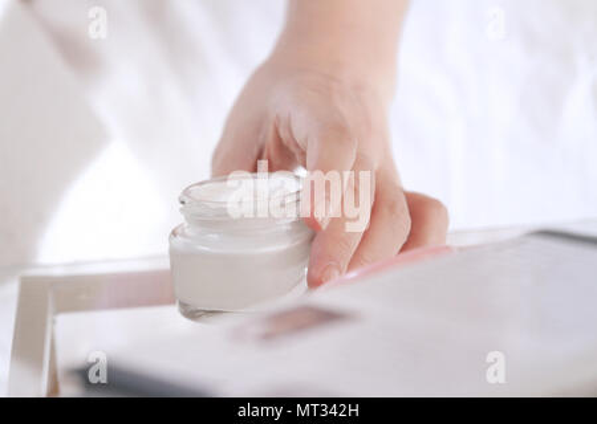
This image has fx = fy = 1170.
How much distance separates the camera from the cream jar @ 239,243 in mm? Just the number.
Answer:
506
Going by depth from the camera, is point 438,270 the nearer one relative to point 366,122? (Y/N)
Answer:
Y.
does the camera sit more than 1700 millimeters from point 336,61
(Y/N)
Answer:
N.
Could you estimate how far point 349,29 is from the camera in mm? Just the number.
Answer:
711
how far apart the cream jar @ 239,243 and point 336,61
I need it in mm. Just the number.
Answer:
213
